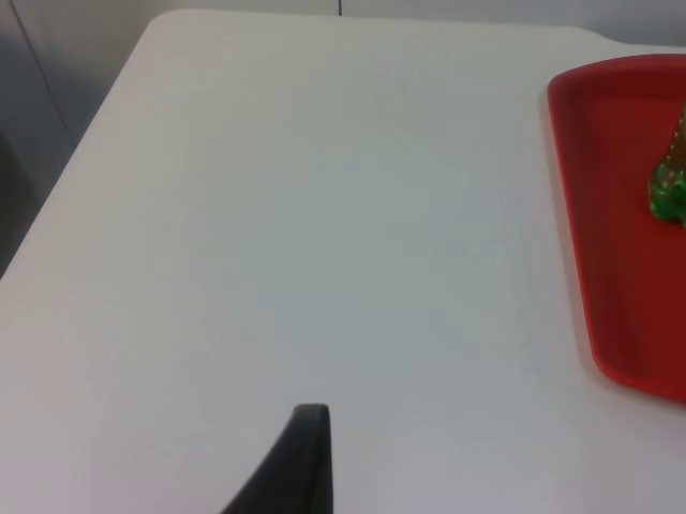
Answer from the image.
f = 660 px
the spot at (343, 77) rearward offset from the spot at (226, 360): 0.218 m
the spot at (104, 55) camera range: 0.819 m
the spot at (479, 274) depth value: 0.500 m
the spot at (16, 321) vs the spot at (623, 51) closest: the spot at (16, 321)
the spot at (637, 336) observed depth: 0.464 m
